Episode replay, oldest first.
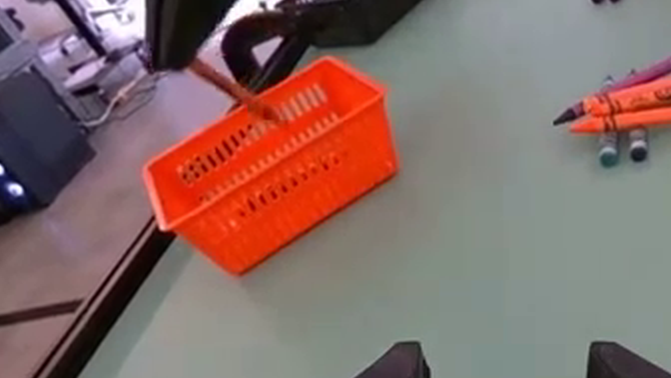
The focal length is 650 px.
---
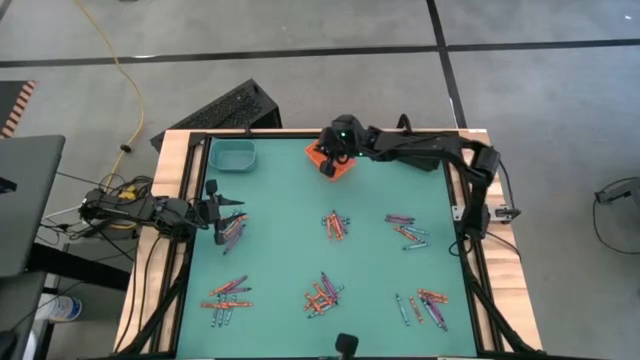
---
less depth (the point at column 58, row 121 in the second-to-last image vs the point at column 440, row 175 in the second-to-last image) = the point at column 440, row 175 in the second-to-last image
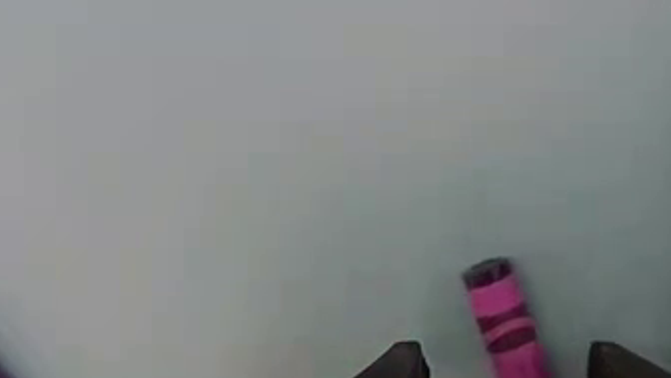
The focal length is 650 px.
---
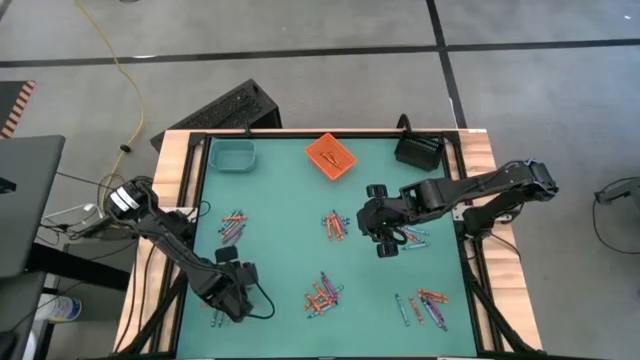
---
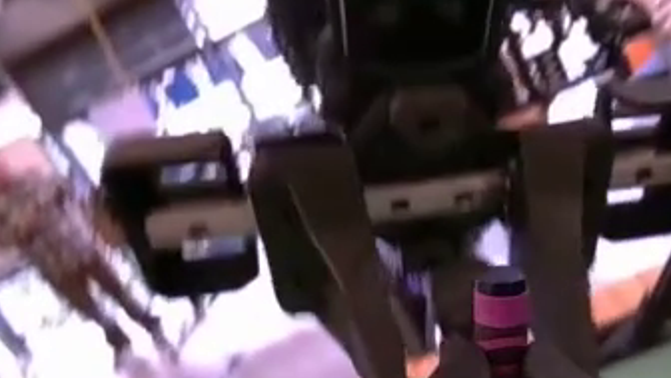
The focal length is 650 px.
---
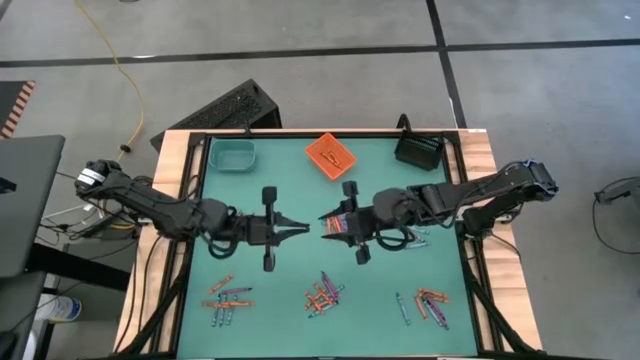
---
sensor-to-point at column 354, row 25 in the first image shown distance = 62.2cm
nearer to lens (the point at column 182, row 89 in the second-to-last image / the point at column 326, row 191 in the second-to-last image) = the point at column 326, row 191 in the second-to-last image
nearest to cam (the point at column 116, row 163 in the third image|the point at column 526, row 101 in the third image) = the point at column 526, row 101 in the third image
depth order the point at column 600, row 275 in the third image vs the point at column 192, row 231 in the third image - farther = the point at column 192, row 231 in the third image
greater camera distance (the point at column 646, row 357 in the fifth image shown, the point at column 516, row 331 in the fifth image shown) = the point at column 646, row 357 in the fifth image shown
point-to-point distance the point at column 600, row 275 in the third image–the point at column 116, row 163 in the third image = 8.6cm
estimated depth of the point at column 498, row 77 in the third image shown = 10.2cm
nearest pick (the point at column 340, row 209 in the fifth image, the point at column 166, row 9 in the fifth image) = the point at column 340, row 209 in the fifth image
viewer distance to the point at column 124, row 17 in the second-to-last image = 350.0cm
